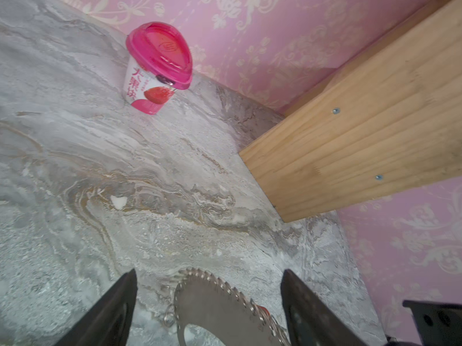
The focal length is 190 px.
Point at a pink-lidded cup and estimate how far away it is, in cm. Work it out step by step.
Position in the image: (160, 61)
Opposite edges: (127, 66), (191, 70)
Span in pixels = sqrt((191 - 127)^2 + (70 - 66)^2) = 64 px
Real span: about 9.1 cm
Depth = focal length * real span / span in pixels = 190 * 9.1 / 64 = 27.0 cm
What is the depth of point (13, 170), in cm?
20.8
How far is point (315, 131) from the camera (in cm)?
35.3
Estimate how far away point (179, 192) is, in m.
0.325
